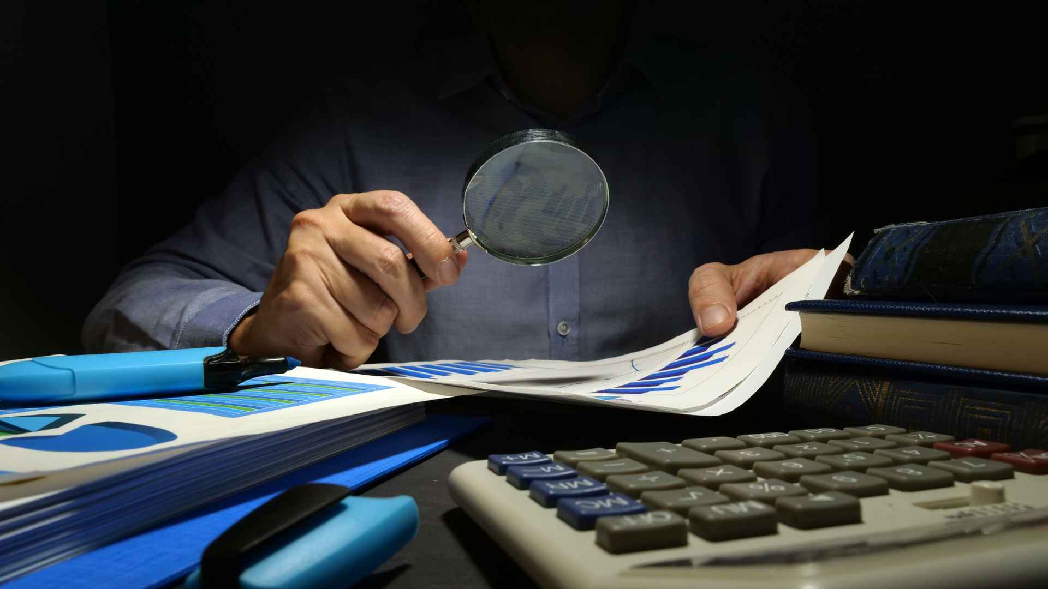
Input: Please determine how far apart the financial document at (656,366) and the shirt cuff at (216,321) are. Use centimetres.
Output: 30.2
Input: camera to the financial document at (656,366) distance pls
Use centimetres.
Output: 47.0
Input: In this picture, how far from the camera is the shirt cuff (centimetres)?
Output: 57.0
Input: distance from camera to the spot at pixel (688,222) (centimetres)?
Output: 81.1
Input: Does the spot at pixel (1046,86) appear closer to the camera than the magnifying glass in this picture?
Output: No
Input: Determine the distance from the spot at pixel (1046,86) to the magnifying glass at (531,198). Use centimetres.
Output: 65.8
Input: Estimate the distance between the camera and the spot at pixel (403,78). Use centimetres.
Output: 85.1
